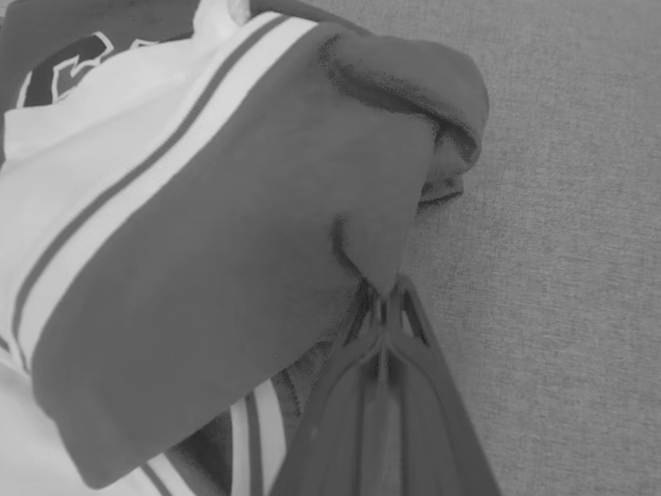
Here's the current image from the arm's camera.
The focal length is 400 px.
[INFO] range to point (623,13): 6.3 inches.
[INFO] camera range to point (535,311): 5.1 inches.
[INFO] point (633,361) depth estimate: 4.7 inches.
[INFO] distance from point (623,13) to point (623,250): 4.6 inches.
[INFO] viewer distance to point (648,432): 4.5 inches.
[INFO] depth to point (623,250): 5.1 inches.
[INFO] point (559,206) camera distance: 5.4 inches.
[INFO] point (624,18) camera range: 6.3 inches.
